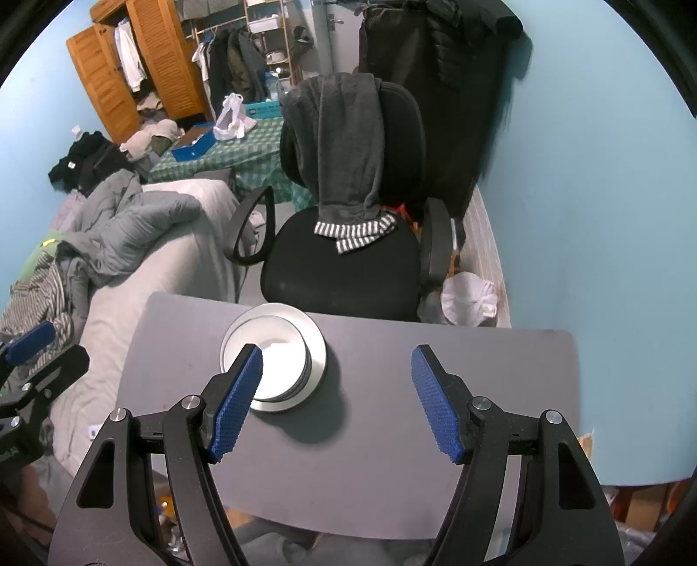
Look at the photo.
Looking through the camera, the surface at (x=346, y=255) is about 765 mm away.
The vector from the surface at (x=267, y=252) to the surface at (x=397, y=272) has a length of 394 mm.
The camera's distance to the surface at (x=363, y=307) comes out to 690 mm.
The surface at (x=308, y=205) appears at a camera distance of 1408 mm.
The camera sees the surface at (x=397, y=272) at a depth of 723 mm.
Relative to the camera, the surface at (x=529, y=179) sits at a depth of 553 mm.
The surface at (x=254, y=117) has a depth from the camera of 1549 mm.
